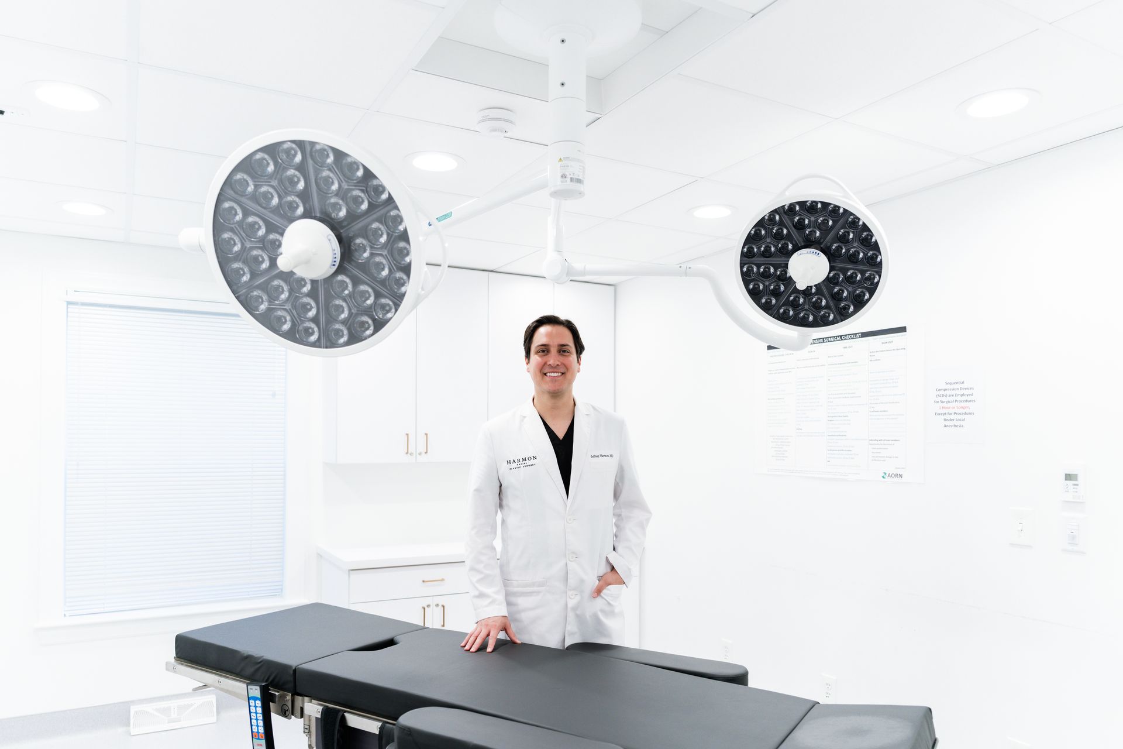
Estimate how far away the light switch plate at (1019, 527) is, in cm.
241.2
